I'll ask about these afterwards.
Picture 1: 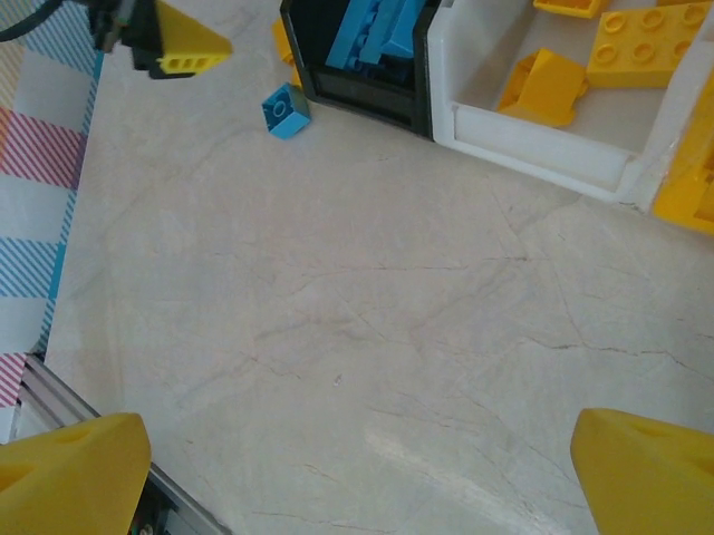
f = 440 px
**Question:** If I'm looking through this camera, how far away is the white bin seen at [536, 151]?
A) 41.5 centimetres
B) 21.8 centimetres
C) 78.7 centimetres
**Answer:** B

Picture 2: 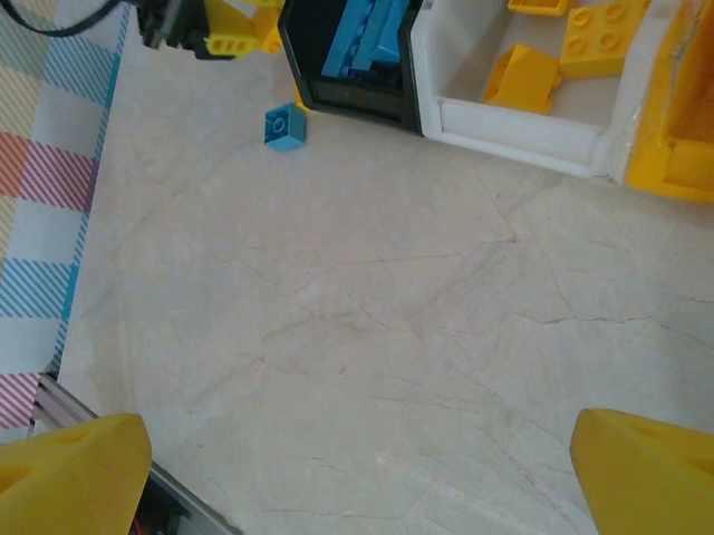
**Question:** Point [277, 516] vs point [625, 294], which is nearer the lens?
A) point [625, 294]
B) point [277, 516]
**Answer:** A

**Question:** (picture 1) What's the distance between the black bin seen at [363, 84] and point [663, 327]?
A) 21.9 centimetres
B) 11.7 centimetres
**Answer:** A

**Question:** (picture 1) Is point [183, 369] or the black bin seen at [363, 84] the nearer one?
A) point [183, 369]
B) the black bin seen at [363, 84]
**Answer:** B

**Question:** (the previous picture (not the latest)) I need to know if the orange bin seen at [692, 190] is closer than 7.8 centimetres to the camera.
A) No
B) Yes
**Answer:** A

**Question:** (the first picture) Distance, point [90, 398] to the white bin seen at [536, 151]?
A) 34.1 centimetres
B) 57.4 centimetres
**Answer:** B

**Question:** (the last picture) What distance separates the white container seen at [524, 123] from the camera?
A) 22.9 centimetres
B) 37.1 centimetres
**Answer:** A

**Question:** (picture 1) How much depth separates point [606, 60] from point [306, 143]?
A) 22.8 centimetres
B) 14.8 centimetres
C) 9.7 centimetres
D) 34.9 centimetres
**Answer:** B

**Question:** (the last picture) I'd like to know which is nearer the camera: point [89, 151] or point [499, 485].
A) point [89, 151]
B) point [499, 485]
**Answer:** B

